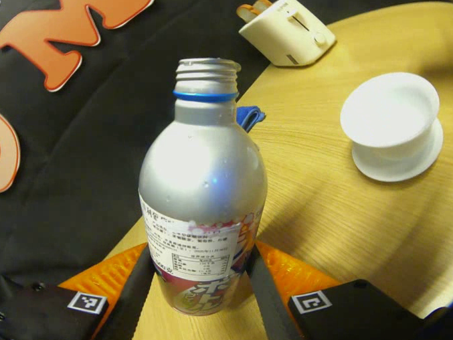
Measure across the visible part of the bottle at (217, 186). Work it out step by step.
True size ≈ 5.5 cm
Opposite edges: (138, 186), (266, 186)
Size in the image = 266 − 138 = 128 px
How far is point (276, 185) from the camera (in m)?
0.217
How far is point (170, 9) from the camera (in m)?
0.395
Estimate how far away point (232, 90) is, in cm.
8.2
